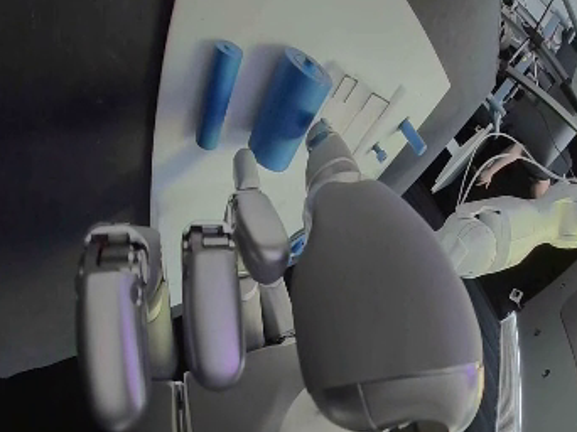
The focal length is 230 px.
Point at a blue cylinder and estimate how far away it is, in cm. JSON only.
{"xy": [297, 88], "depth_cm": 11.5}
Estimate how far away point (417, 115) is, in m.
0.302
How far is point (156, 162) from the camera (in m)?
0.124
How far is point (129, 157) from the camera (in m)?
0.112
